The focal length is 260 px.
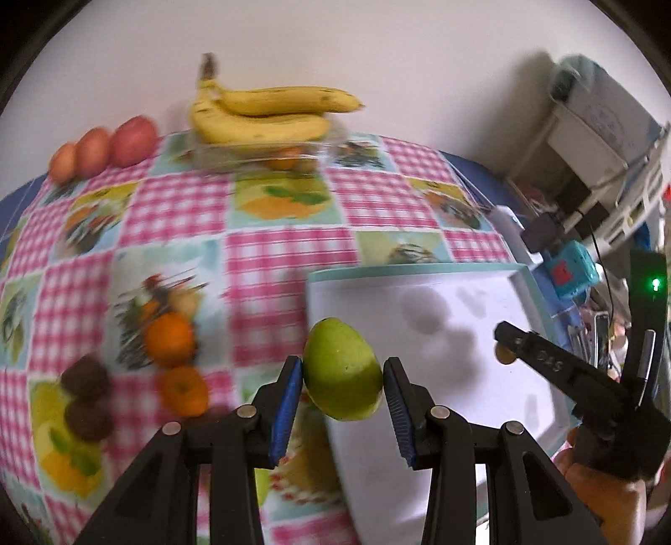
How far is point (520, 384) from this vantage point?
22.6 cm

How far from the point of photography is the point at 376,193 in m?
0.308

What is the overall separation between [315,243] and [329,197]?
0.247 feet

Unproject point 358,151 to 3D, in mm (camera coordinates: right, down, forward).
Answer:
(30, -229, 365)

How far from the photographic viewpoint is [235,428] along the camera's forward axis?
0.064m

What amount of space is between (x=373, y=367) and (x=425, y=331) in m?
0.134

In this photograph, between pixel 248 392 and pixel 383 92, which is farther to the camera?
pixel 383 92

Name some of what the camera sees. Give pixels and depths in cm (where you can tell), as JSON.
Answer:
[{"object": "clear box", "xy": [260, 157]}, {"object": "green pear", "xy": [342, 369], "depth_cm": 10.7}]

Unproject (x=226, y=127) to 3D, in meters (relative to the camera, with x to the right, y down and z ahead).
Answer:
(-0.119, -0.176, 0.210)

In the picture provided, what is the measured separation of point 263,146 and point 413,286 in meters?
0.217

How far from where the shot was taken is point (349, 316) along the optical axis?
0.714 feet

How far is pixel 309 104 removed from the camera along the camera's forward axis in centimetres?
24.9

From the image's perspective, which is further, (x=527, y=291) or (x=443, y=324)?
(x=527, y=291)

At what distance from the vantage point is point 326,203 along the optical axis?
273 millimetres

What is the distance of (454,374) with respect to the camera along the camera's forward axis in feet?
0.703

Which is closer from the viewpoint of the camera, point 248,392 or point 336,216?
point 248,392

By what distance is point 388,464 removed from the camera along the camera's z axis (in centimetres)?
16.5

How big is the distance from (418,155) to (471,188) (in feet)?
0.387
